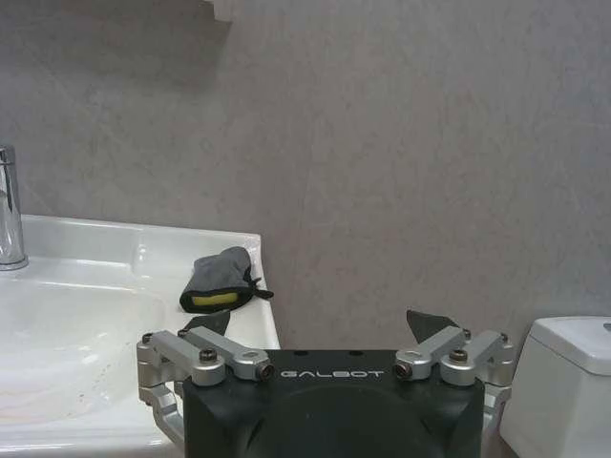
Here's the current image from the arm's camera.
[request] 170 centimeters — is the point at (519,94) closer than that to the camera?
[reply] Yes
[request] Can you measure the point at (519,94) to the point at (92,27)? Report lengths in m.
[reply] 0.791 meters
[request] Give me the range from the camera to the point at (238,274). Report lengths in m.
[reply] 0.565 meters
